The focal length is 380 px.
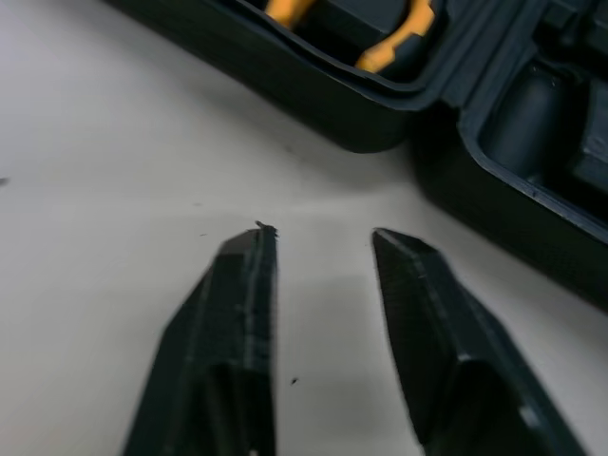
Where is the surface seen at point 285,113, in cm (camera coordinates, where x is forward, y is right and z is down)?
(13.2, -0.7, -4.0)

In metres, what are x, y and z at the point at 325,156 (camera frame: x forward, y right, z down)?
(0.126, 0.007, -0.024)

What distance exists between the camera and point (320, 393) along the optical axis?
0.070 meters

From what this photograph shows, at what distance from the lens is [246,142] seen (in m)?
0.127

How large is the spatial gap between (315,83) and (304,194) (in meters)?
0.035

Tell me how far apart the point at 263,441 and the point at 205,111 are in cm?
10.6

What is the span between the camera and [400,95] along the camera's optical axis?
0.108 meters

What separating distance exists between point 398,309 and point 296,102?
0.274 ft

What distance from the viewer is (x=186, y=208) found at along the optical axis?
0.116m

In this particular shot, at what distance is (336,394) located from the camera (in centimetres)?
7.0

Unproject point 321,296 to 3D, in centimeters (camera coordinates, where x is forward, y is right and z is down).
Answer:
(9.4, 0.4, 1.7)

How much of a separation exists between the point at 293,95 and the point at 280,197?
3.7 centimetres

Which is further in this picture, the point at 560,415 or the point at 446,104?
the point at 446,104

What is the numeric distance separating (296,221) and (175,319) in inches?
2.20

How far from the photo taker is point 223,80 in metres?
0.137

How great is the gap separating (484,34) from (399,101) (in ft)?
0.156

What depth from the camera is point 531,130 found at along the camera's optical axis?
0.403 ft

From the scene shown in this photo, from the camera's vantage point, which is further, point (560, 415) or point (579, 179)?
point (579, 179)

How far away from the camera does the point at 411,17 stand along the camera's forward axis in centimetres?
12.0

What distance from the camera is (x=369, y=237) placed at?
0.372ft
